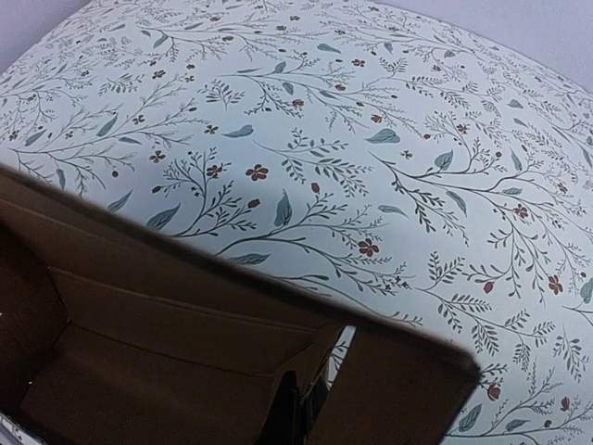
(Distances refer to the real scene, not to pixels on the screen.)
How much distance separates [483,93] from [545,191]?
5.97 inches

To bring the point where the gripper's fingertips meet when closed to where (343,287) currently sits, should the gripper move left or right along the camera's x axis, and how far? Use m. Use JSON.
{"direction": "right", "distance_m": 0.029}

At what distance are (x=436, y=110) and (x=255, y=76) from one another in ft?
0.654

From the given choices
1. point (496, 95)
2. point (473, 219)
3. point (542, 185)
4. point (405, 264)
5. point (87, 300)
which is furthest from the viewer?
point (496, 95)

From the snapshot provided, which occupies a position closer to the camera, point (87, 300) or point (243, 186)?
point (87, 300)

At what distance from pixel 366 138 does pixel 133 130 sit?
0.223 meters

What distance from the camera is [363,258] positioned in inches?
8.60

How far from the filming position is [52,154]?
258mm

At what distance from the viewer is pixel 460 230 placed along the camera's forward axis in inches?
9.15

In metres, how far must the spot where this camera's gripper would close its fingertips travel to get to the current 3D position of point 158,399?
0.125

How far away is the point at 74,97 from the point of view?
303 mm

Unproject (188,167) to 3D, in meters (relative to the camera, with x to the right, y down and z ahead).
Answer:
(-0.092, -0.044, 0.252)

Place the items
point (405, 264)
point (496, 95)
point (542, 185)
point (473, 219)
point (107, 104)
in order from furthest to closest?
1. point (496, 95)
2. point (107, 104)
3. point (542, 185)
4. point (473, 219)
5. point (405, 264)

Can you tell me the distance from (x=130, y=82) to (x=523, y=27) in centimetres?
61.7

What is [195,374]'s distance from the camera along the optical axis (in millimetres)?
170

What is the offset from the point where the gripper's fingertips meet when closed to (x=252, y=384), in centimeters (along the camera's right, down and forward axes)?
(-2.8, 4.2, 7.2)

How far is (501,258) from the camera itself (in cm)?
22.2

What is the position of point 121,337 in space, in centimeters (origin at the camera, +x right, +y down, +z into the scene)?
(-11.5, 7.7, 17.5)

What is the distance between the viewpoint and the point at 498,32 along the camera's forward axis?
0.411m

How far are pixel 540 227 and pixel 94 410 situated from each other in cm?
38.9

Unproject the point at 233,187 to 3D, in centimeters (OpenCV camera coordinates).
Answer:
(-5.0, -2.5, 24.3)

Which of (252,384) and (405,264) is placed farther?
(405,264)

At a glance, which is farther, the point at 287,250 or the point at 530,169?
the point at 530,169

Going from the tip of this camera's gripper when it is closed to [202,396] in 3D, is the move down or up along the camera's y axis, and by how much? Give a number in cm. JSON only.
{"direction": "down", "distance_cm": 5.3}

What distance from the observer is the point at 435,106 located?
30.8 centimetres

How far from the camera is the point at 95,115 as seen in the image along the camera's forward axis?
285mm

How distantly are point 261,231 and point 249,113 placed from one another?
0.414ft
